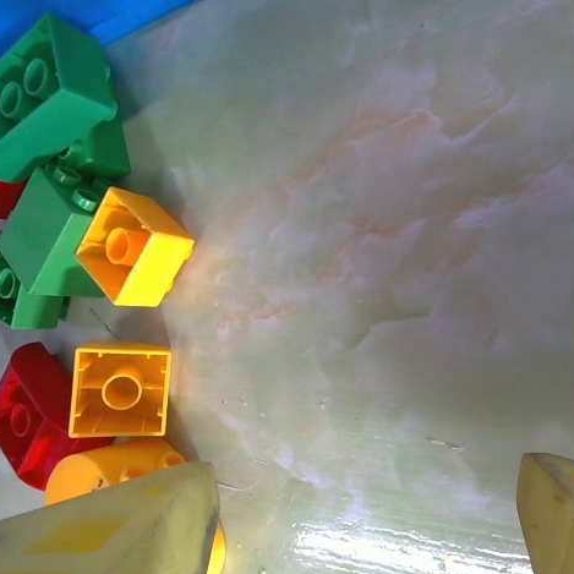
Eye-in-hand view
A tight bounding box around the green brick located at [45, 227] must grow to also include the orange lego located at [132, 250]. Which side edge has to be pushed outward, the right or left one? right
If the green brick located at [45, 227] were pushed straight toward the orange lego located at [132, 250], which way would it move from the camera's view, right or left? right
Turn the image a quarter turn anticlockwise: which of the small red lego located at [27, 415] or the green brick located at [45, 227] is then nearer the right-hand edge? the small red lego
Suppose the small red lego located at [27, 415] gets bumped rightward in the photo. Does that move it toward the centre? yes
